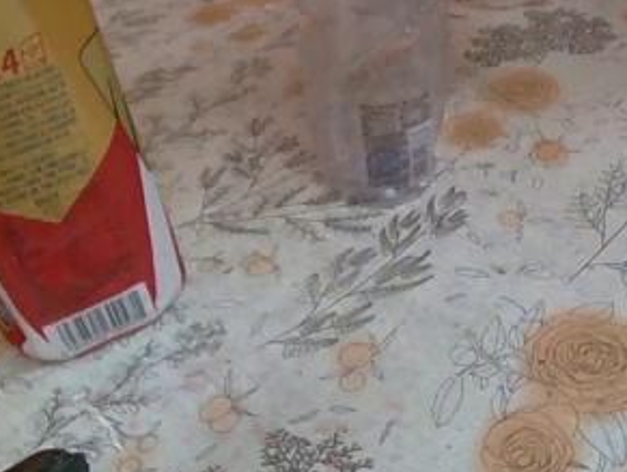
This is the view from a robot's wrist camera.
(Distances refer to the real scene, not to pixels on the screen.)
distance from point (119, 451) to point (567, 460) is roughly 136 millimetres
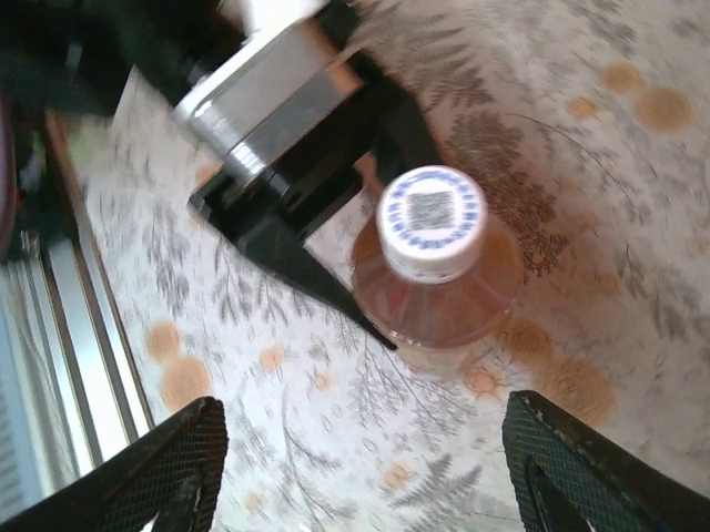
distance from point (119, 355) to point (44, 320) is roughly 79 millimetres
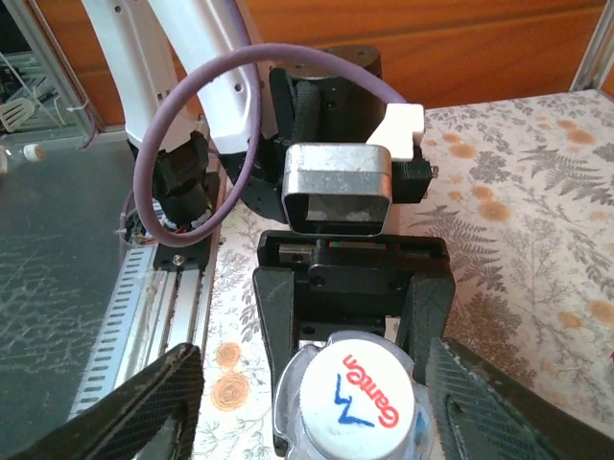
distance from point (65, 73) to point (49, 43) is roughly 51 millimetres
